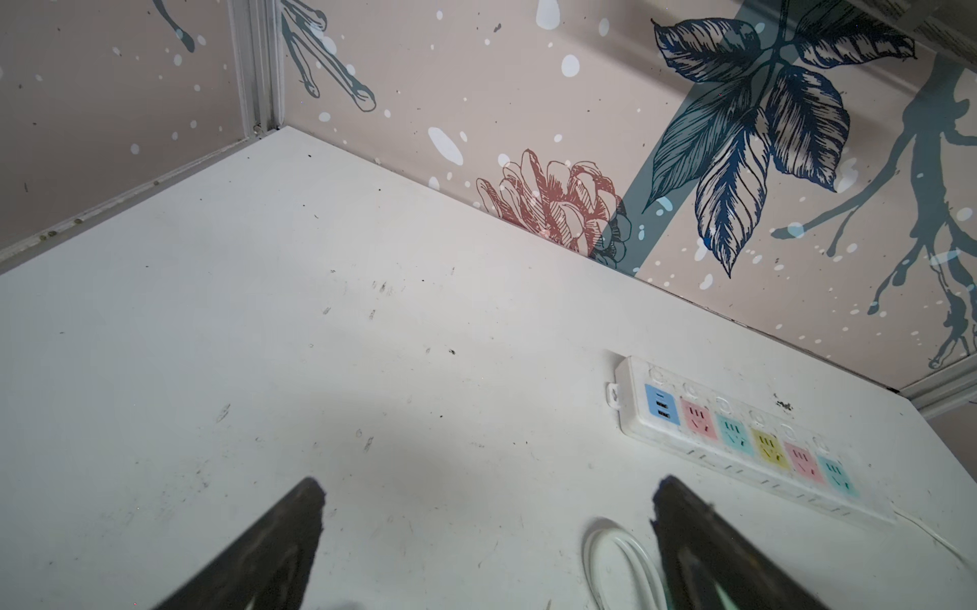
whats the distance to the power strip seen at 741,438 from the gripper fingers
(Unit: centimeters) approx 37.5 cm
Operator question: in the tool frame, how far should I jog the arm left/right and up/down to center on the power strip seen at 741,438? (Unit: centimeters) 26.3 cm to the right / 19.0 cm down
